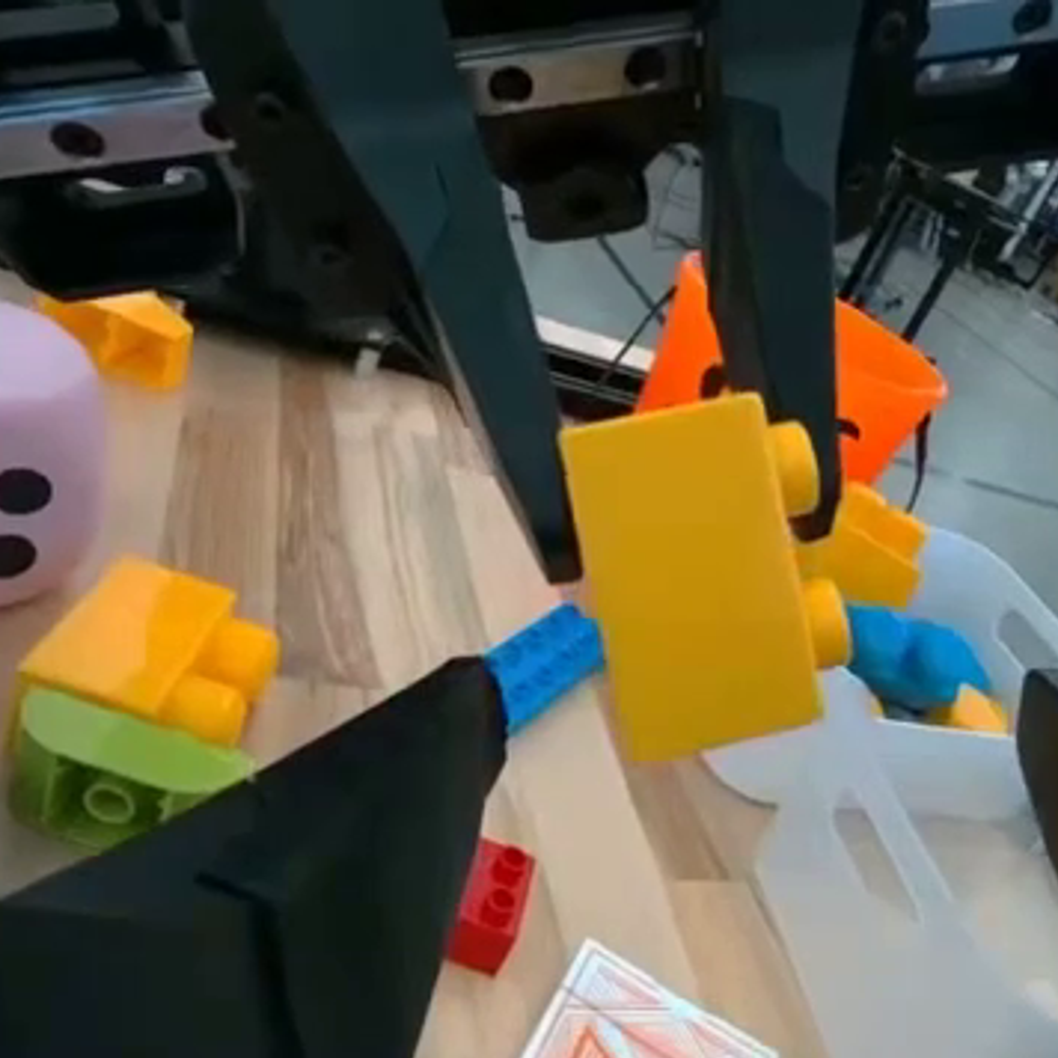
For a 0.03 m opening, is the small yellow block at (690,479) narrow enough? (Y/N) -> Y
Length of the small yellow block at (690,479)? -> approx. 0.032 m
The small yellow block at (690,479) and the blue block at (545,658): which one is nearer to the camera? -> the small yellow block
